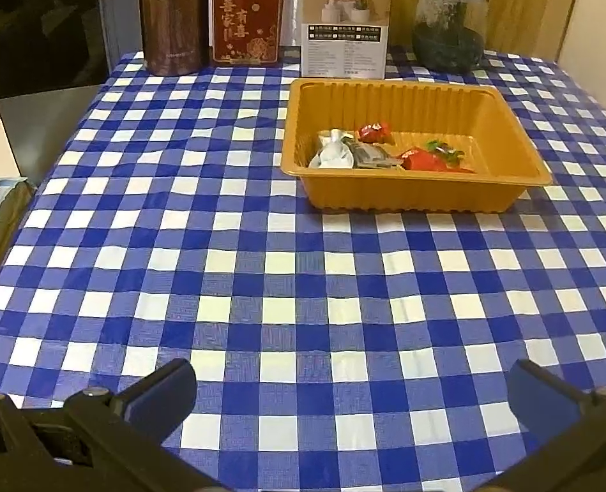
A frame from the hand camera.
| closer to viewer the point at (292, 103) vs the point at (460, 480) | The point at (460, 480). |
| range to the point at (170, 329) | 0.381m. |
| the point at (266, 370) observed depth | 0.356m. |
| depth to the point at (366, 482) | 0.291m. |
